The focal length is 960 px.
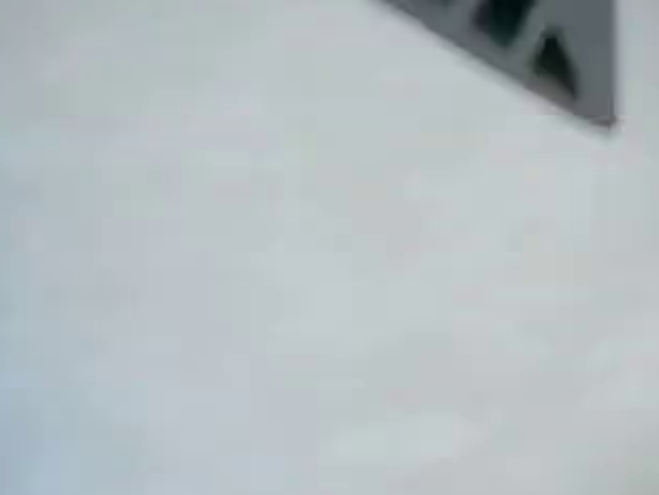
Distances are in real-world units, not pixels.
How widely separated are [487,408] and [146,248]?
0.072 metres

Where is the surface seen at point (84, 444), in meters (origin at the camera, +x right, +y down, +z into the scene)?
(-0.044, 0.035, 0.171)

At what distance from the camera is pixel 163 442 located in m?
0.170

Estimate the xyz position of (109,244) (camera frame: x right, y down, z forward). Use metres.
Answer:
(-0.042, -0.001, 0.187)

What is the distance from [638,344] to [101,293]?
0.101 metres

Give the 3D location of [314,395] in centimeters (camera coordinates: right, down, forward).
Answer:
(-0.3, 2.7, 17.3)

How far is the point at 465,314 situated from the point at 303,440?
0.126 ft

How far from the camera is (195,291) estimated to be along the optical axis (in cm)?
18.3

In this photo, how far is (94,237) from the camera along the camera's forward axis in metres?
0.188

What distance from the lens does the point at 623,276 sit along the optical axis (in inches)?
7.18

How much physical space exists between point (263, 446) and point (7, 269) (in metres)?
0.061

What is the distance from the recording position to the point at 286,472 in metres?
0.167

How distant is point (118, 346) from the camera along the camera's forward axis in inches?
7.02

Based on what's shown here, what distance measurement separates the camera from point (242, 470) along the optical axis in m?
0.168

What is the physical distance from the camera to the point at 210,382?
0.175 metres

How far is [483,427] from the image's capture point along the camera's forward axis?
17.0cm
